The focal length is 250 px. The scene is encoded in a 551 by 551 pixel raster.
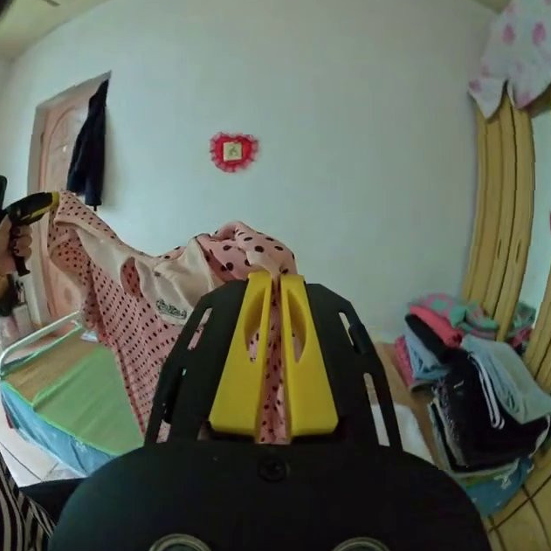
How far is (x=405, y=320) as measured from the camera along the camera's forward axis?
1541 millimetres

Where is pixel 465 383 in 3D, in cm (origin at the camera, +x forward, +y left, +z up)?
(83.3, -85.1, -47.4)

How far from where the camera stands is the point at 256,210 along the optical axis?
1.681 m

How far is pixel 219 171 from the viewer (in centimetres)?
164.9

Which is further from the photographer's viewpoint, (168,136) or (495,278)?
(168,136)

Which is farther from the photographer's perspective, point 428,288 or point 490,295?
point 428,288

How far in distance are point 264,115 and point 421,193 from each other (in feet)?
4.045

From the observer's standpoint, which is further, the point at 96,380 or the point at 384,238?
the point at 384,238

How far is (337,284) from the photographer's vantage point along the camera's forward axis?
5.618ft

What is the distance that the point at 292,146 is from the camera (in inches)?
61.38

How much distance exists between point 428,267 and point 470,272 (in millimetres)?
339

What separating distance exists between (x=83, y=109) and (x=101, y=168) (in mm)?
836

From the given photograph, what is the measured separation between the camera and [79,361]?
121.8 cm

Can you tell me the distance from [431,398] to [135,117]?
2880 mm

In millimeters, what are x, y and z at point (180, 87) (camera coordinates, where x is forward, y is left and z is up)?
(1515, 736, 1465)

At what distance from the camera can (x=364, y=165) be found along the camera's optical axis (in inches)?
60.23

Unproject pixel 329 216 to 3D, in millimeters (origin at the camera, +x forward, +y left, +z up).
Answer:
(1632, -369, 407)

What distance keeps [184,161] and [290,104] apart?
0.865 meters

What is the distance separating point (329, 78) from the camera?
1.401m

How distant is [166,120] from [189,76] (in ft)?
1.309

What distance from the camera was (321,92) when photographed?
4.722 feet
